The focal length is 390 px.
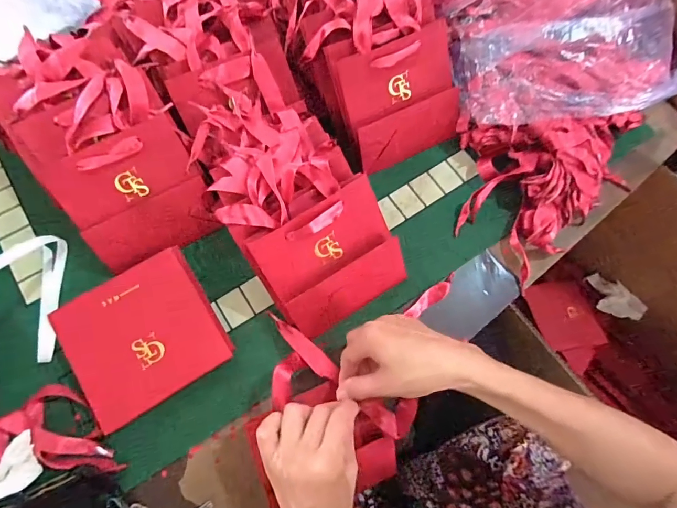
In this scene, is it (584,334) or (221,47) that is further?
(584,334)

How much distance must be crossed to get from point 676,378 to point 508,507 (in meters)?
0.712

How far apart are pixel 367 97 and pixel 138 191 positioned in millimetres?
279

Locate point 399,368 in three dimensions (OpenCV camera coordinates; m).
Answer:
(0.052, 0.098, 0.330)

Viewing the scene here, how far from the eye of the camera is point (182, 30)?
0.434m

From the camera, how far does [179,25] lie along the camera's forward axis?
1.444ft

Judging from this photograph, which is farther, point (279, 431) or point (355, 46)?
point (355, 46)

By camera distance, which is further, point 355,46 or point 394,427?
point 355,46

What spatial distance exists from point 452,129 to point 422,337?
0.941 feet

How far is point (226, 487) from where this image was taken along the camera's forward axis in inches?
15.48

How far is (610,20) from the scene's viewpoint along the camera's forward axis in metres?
0.428

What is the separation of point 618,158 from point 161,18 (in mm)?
617

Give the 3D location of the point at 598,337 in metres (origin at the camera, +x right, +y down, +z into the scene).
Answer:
(0.524, 0.169, 0.792)

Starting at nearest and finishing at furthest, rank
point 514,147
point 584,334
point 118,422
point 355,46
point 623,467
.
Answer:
1. point 623,467
2. point 118,422
3. point 355,46
4. point 514,147
5. point 584,334

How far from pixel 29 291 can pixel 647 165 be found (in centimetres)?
78.3

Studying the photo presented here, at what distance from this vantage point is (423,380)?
1.064ft

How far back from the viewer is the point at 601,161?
461 mm

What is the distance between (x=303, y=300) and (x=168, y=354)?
15.3 centimetres

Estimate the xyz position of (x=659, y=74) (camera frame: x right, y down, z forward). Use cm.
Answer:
(36.0, -20.1, 44.4)

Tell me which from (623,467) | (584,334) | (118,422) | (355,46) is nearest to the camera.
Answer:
(623,467)

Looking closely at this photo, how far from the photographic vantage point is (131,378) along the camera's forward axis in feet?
1.261

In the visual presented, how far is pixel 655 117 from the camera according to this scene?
1.743 feet

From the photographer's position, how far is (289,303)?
39.9 cm
